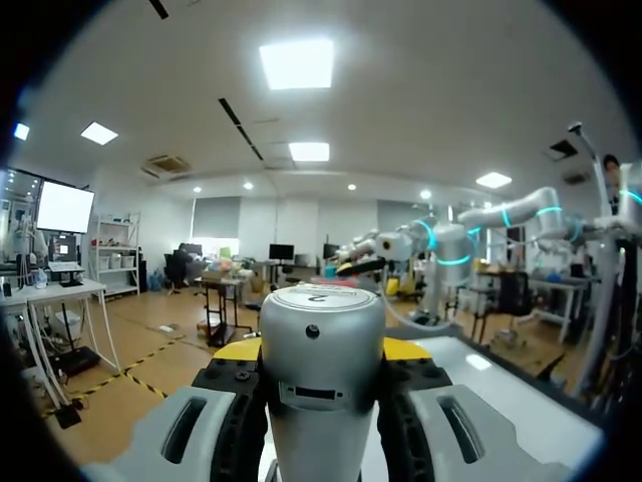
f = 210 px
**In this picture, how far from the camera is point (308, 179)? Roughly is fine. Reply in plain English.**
About 4.1 metres from the camera.

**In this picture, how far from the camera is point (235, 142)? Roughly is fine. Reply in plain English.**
About 2.7 metres from the camera.

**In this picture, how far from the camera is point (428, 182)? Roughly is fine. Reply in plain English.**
About 4.0 metres from the camera.

